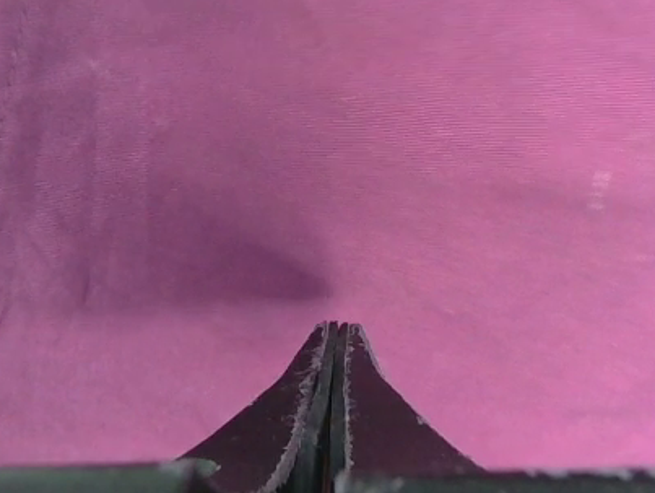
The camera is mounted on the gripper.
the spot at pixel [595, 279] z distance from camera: 6.7 inches.
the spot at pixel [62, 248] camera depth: 5.7 inches.
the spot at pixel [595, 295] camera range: 6.9 inches.
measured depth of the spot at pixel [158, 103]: 5.0 inches.
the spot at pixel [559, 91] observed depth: 5.4 inches.
